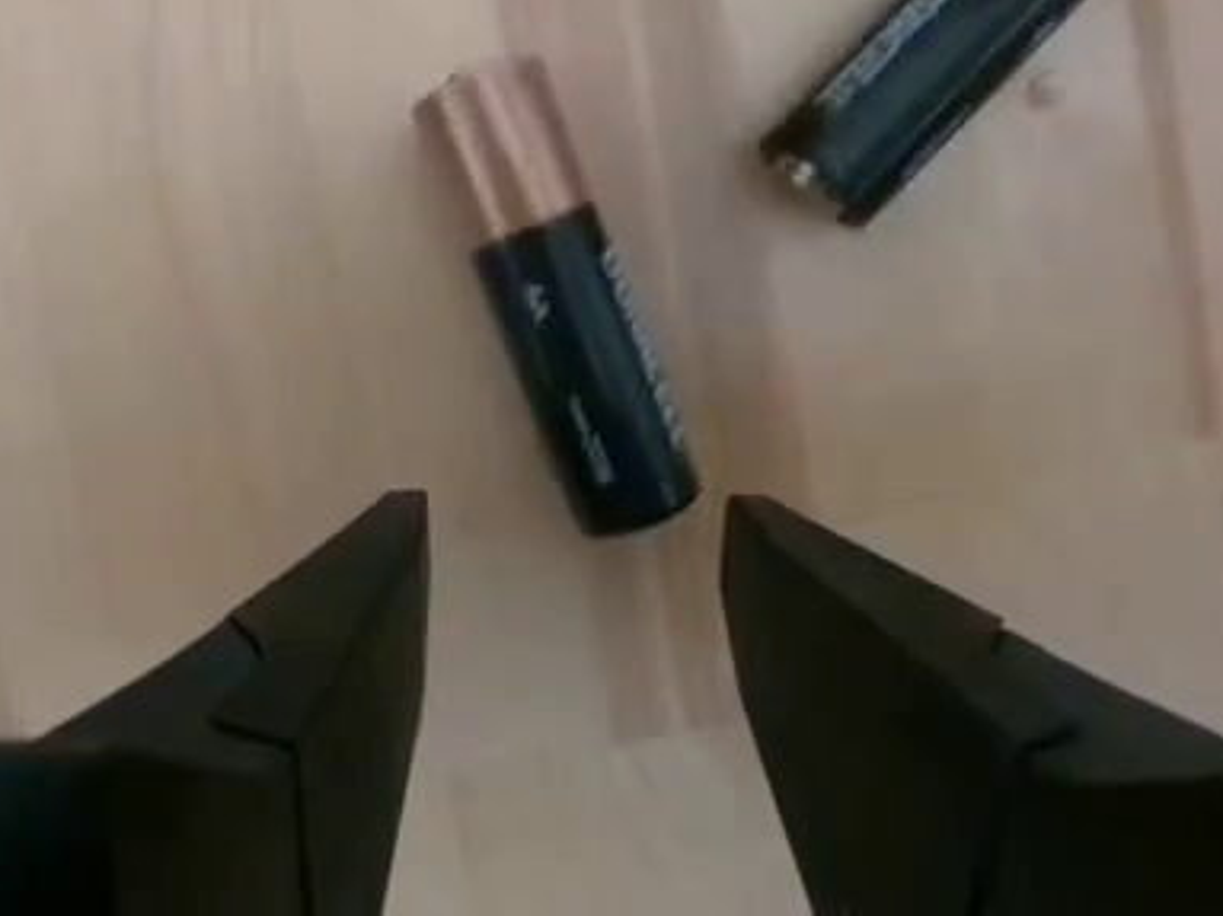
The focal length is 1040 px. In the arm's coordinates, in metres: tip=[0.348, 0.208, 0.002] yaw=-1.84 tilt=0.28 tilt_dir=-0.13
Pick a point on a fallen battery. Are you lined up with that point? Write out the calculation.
Fallen battery: pixel (560, 390)
Going straight down, the gripper lands at: (588, 522)
Gap right in the picture ≈ -0.004 m
Gap up in the picture ≈ 0.013 m
Picture right, in the arm's axes = (cos(yaw), sin(yaw)) = (cos(-1.84), sin(-1.84)) = (-0.266, -0.964)
Picture up, in the arm's axes = (-sin(yaw), cos(yaw)) = (0.964, -0.266)
Move = gap right × picture right + gap up × picture up = -0.004 × (-0.266, -0.964) + 0.013 × (0.964, -0.266) = (0.014, 0.000) m
Goal = tip + move = (0.348, 0.208) + (0.014, 0.000) = (0.362, 0.208) m
Length of the move = √(0.014² + 0.000²) = 0.014 m
Lined up (within 0.02 m)? 0.014 < 0.02, so yes
